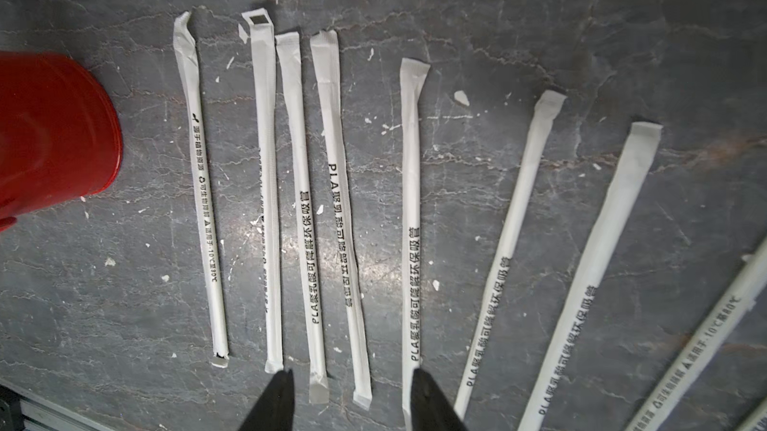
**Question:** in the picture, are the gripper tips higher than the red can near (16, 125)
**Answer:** no

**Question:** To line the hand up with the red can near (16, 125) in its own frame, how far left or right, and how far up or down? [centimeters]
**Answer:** 17.8 left, then 4.6 up

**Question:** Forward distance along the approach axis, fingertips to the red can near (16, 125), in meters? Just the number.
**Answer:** 0.102

